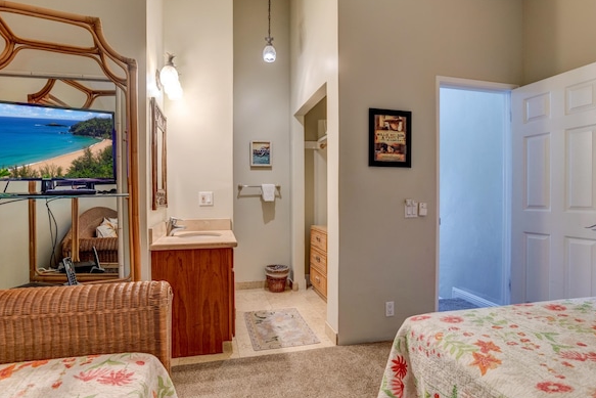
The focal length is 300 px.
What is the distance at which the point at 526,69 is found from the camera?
106 inches

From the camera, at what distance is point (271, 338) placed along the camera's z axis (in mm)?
2432

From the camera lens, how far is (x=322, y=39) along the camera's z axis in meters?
2.63

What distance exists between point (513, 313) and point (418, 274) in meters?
1.21

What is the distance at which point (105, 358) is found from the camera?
104 centimetres

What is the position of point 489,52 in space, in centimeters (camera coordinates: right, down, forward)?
(162, -124, 263)

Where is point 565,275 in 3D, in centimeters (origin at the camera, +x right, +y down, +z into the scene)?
(196, 56, 227)

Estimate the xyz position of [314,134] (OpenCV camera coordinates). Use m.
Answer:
(0.21, -0.84, 4.00)

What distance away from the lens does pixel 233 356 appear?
84.8 inches

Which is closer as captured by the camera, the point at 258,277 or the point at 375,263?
the point at 375,263

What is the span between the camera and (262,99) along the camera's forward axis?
3781 mm

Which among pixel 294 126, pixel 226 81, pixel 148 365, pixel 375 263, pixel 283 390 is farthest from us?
pixel 294 126

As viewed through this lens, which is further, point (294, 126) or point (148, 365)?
point (294, 126)

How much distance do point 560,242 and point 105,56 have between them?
3.27 meters

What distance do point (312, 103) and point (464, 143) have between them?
1762mm

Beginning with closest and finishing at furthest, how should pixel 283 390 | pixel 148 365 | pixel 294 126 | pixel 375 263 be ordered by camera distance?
1. pixel 148 365
2. pixel 283 390
3. pixel 375 263
4. pixel 294 126

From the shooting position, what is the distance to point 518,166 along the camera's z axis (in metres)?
2.63

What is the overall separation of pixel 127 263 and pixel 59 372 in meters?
0.80

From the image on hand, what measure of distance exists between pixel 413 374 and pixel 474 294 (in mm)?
2548

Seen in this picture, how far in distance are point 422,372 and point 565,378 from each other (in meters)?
0.40

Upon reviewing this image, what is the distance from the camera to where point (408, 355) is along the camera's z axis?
1180mm

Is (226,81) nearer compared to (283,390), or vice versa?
(283,390)

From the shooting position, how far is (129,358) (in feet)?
3.41
